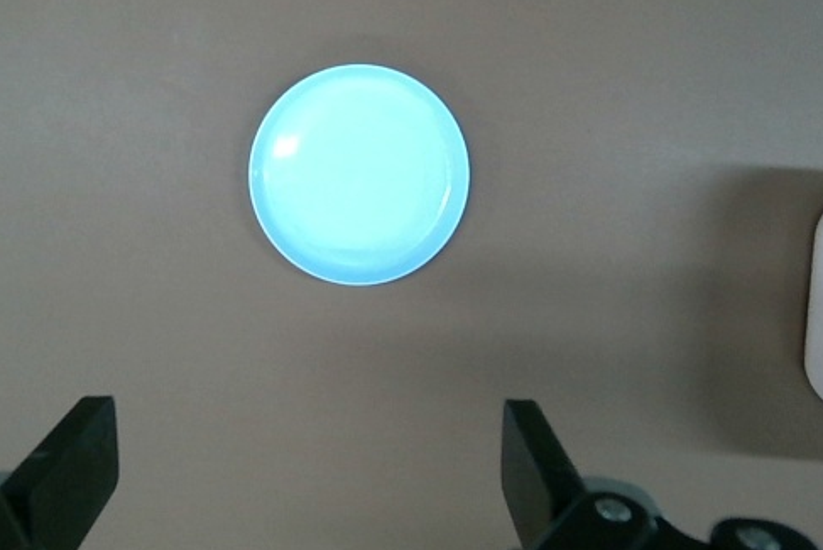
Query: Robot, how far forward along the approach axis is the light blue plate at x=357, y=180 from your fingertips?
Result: 40.1 cm.
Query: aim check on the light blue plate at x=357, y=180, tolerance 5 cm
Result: Yes.
